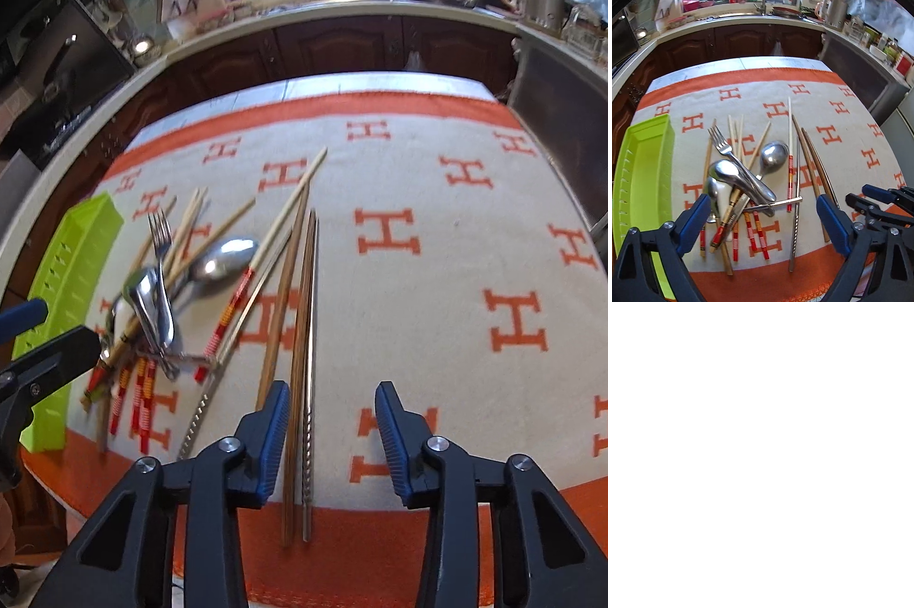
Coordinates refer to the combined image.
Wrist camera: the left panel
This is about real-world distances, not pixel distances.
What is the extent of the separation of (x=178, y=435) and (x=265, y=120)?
1.204 feet

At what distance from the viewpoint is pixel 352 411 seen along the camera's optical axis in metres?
0.158

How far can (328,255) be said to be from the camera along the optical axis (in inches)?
8.18

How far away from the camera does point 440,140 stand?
24.2cm

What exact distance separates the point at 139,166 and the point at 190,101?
647mm

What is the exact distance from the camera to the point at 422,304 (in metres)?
0.176

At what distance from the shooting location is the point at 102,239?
0.889 ft

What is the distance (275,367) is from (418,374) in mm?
90

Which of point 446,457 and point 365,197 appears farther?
point 365,197

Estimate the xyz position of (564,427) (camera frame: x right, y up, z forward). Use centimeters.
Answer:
(16.8, -7.8, 11.5)

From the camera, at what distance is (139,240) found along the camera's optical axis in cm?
27.5

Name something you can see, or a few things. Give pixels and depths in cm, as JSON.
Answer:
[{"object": "tabletop", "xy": [458, 280], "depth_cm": 17.7}]

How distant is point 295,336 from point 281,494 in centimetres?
10.1

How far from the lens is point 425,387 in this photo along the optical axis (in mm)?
154

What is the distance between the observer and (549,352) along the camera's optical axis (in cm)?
13.8

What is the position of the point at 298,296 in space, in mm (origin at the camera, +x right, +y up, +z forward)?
(-4, 5, 199)

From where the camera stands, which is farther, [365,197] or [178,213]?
[178,213]

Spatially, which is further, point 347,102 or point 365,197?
point 347,102
